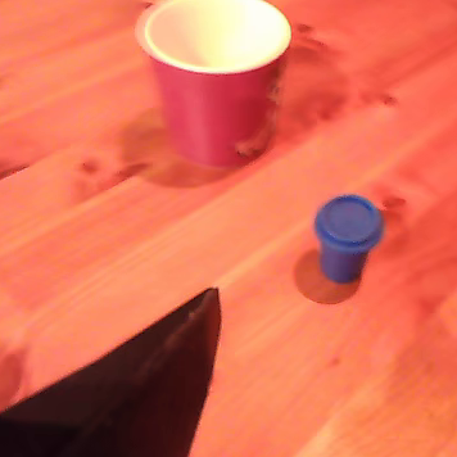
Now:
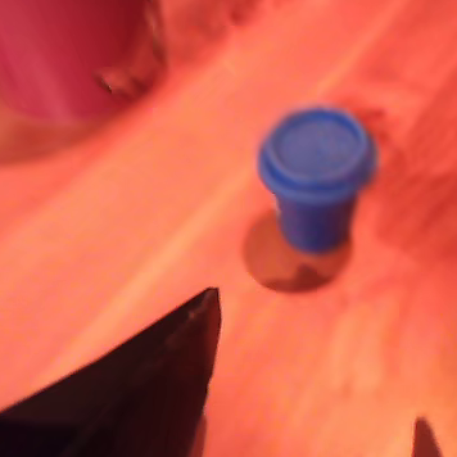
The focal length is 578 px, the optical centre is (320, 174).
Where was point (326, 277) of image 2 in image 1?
[340, 297]
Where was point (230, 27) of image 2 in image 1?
[319, 121]
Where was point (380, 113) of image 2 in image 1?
[403, 201]
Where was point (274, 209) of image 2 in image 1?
[317, 250]
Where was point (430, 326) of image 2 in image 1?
[393, 341]
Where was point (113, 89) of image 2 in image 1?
[240, 153]
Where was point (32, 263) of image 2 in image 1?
[174, 248]
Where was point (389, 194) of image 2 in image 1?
[392, 256]
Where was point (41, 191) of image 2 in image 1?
[185, 206]
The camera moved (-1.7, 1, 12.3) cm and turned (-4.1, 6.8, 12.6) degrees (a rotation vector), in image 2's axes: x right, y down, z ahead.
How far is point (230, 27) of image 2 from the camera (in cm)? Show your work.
In image 1: (319, 121)
Lens distortion: small
With the camera's turn undone = (319, 121) rotated by (4.1, -6.8, -12.6) degrees = (234, 88)
Shift in y = 88 − 27 = 61 px
Pixels from centre = 88 − 174 = -86 px
Depth = (focal length × move down − pixels from centre × move ahead) / shift = (578 × 1 − (-86) × 12.3) / 61 = (578 − (-1057.8)) / 61 = 1635.8 / 61 = 26.8 cm
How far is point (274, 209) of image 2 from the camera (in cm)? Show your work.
In image 1: (317, 250)
Lens distortion: small
With the camera's turn undone = (317, 250) rotated by (4.1, -6.8, -12.6) degrees = (261, 215)
Shift in x = 261 − 274 = -13 px
Pixels from centre = 261 − 320 = -59 px
Depth = (focal length × move right − pixels from centre × move ahead) / shift = (578 × (-1.7) − (-59) × 12.3) / (-13) = (-982.6 − (-725.7)) / (-13) = -256.9 / (-13) = 19.8 cm
